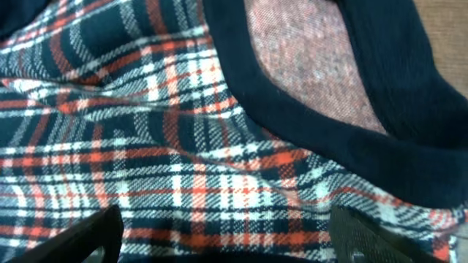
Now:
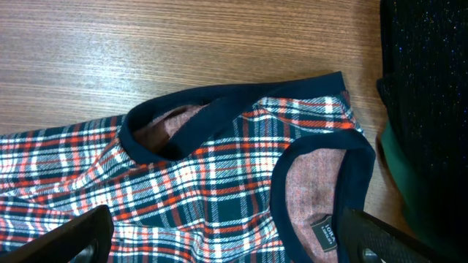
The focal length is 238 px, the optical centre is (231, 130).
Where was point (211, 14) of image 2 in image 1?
out of view
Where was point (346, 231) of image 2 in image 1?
on the gripper
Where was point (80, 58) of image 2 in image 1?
out of view
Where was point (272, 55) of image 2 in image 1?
out of view
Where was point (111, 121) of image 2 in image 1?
out of view
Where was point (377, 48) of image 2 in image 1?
out of view
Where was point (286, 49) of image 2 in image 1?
out of view
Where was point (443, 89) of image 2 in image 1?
out of view
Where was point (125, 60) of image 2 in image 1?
out of view
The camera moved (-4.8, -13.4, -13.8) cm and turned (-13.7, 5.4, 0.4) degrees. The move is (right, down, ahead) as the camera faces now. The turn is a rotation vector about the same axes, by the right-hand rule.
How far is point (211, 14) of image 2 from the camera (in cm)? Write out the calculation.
Same point in image 1: out of view, so can't triangulate
Depth by eye ≈ 22.3 cm
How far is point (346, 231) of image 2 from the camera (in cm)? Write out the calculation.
Same point in image 1: it moves with the camera, so can't triangulate
Depth by eye ≈ 9.2 cm
